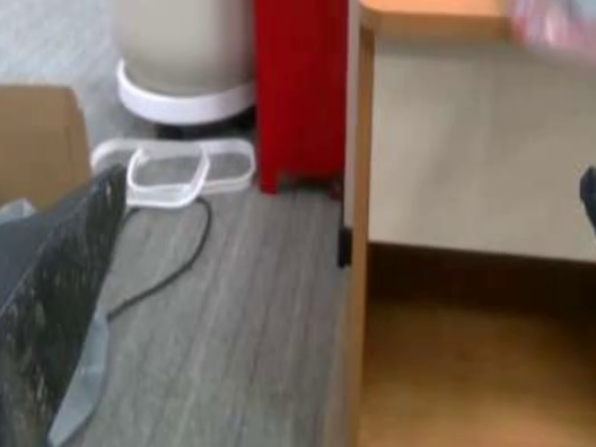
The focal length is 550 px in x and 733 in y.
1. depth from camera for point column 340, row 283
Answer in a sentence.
I'd say 0.880 m.
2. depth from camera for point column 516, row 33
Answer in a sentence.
I'd say 0.375 m.
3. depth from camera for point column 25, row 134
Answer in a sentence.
I'd say 0.870 m.
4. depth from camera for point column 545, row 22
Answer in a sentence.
I'd say 0.372 m.
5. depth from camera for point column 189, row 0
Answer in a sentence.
I'd say 1.014 m.
